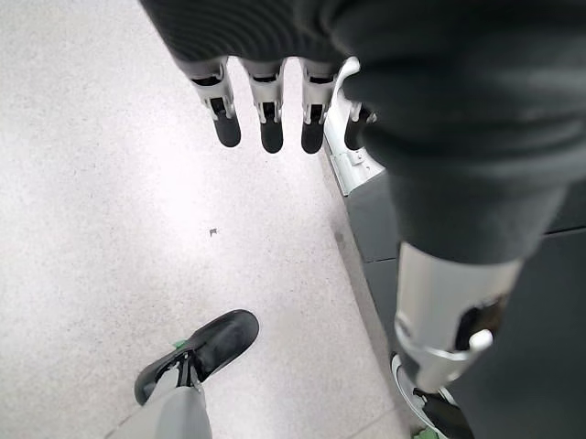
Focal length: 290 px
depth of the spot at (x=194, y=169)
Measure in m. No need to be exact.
0.56 metres
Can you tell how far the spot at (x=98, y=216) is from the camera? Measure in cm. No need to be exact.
49 centimetres
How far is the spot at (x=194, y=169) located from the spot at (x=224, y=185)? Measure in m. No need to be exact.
0.06 metres
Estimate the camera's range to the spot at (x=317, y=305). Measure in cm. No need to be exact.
57 centimetres
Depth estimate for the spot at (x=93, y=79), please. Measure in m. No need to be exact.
0.53 metres
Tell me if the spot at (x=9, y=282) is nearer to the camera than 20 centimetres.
no
